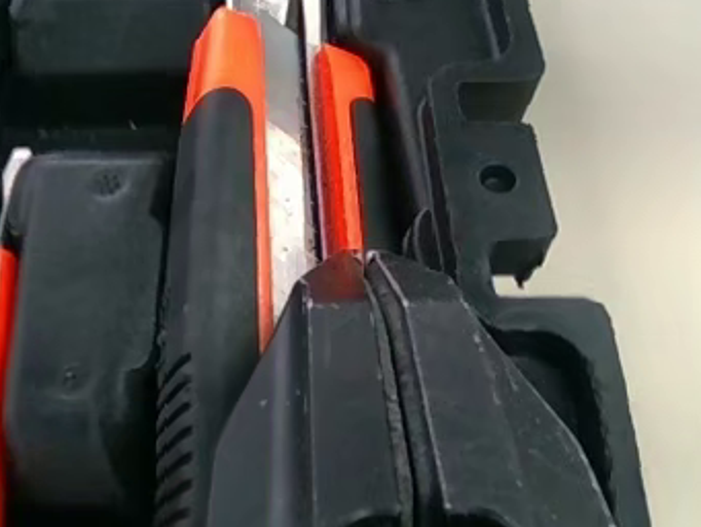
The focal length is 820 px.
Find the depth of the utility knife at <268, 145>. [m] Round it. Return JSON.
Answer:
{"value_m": 0.11}
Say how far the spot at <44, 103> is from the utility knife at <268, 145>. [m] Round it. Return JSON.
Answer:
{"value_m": 0.05}
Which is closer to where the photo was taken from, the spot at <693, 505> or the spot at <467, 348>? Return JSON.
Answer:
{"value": "spot at <467, 348>"}
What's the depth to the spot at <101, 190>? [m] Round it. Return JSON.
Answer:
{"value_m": 0.11}
